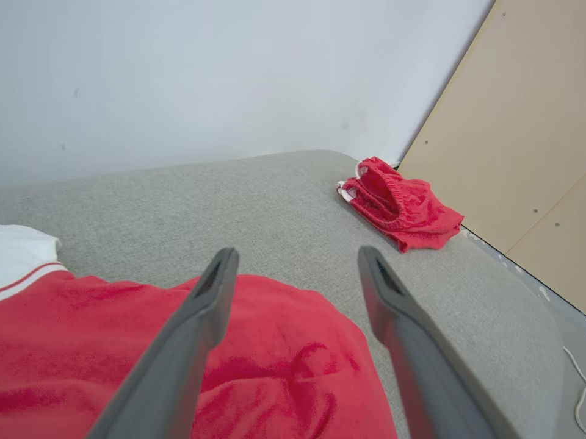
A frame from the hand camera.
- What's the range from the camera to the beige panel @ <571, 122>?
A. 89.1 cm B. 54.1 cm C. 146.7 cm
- A
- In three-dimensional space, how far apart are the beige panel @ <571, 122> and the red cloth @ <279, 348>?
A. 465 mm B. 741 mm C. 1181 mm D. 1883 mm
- C
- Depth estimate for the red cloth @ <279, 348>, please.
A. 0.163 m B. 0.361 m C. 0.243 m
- A
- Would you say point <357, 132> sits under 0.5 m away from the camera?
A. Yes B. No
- B
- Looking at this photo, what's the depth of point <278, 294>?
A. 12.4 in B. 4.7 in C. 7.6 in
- C
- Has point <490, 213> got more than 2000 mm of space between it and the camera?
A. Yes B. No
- B
